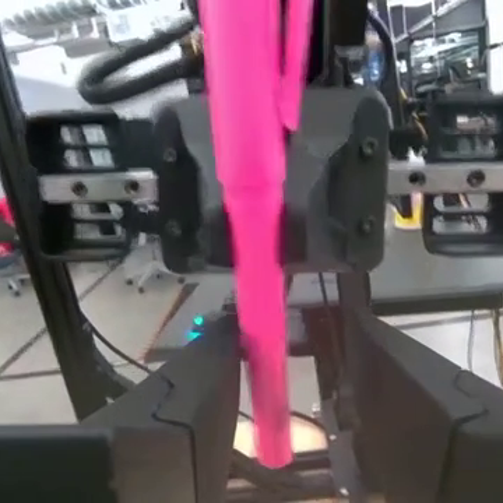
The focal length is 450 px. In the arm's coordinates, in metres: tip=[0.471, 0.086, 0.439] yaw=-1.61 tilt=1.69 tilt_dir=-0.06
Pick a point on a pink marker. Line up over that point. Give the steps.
Pink marker: at (254, 102)
Going straight down, the gripper lands at: (299, 331)
Gap right in the picture ≈ -0.003 m
Gap up in the picture ≈ -0.025 m, ignoring height (the point only appears above the landing spot because of the viewpoint)
Picture right, in the arm's axes = (cos(yaw), sin(yaw)) = (cos(-1.61), sin(-1.61)) = (-0.039, -0.999)
Picture up, in the arm's axes = (-sin(yaw), cos(yaw)) = (0.999, -0.039)
Move = gap right × picture right + gap up × picture up = -0.003 × (-0.039, -0.999) + (-0.025) × (0.999, -0.039) = (-0.025, 0.004) m
Goal = tip + move = (0.471, 0.086) + (-0.025, 0.004) = (0.446, 0.090) m
Distance to move = √((-0.025)² + 0.004²) = 0.025 m
Lined up before the move (within 0.02 m)? 0.025 ≥ 0.02, so no
